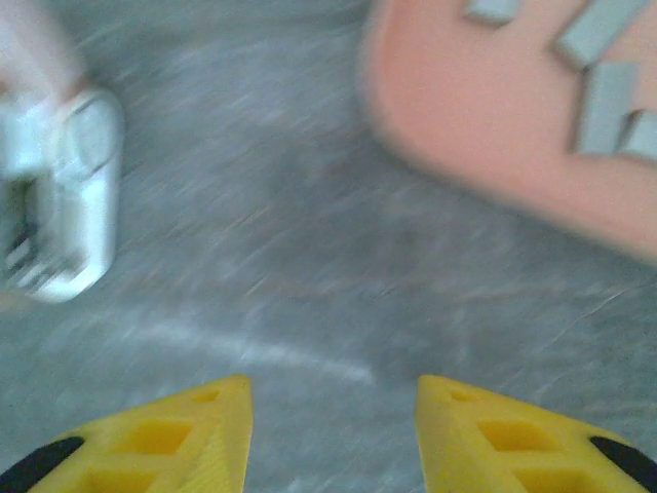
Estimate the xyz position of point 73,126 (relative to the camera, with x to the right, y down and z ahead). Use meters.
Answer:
(-0.072, -0.032, 0.111)

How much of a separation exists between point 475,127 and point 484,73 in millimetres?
16

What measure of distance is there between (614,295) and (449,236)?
6.4 cm

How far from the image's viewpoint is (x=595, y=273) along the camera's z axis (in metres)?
0.139

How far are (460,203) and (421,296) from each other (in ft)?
0.114

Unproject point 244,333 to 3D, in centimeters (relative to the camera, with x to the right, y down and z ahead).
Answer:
(-3.2, 3.3, 14.5)

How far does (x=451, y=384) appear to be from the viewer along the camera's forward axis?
0.276ft

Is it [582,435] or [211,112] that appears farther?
[211,112]

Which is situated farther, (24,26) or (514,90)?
(514,90)

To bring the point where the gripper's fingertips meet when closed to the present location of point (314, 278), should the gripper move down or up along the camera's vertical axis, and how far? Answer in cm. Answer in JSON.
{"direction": "up", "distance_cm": 2.3}

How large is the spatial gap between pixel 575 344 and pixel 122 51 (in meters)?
0.183

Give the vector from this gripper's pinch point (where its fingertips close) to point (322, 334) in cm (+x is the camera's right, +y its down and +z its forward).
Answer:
(-0.4, -0.2, 5.1)

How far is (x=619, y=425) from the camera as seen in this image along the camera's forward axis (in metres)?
0.152

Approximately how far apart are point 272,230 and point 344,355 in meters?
0.053

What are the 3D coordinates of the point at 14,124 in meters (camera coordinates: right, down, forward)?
(-0.087, -0.032, 0.109)

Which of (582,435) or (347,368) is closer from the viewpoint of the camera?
(582,435)

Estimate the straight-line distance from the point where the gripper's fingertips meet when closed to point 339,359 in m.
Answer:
0.054

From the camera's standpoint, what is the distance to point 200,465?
2.38 inches

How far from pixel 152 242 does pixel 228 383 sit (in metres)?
0.073

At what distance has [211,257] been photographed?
0.456ft

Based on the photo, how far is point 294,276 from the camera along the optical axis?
14.0cm

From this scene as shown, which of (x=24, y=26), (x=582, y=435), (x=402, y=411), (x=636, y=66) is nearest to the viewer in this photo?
(x=582, y=435)

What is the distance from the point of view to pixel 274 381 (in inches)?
5.87

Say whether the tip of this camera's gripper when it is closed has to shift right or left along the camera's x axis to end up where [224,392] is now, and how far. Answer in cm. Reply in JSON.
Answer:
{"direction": "left", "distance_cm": 2.2}

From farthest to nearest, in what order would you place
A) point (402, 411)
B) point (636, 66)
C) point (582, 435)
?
point (402, 411), point (636, 66), point (582, 435)

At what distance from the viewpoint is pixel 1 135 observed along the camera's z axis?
11.0cm

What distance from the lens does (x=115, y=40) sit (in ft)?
0.407
